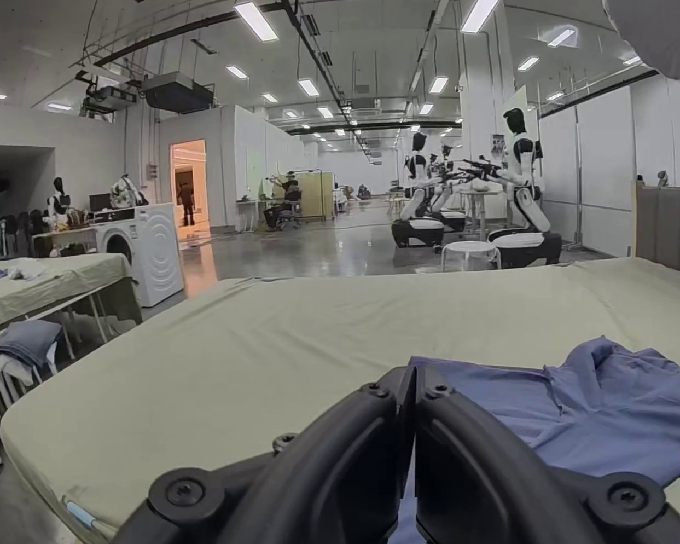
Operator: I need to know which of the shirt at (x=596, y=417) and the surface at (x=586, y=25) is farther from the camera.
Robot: The surface at (x=586, y=25) is more distant.
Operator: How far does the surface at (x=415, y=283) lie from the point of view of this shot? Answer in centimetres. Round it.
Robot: About 112 centimetres from the camera.
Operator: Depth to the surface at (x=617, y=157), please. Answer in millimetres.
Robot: Somewhere near 2010 millimetres.
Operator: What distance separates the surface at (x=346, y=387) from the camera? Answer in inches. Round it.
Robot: I'd estimate 21 inches.
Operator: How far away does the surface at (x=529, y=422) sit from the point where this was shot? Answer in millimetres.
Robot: About 360 millimetres from the camera.
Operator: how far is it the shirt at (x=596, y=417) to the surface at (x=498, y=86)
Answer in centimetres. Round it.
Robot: ~691 centimetres
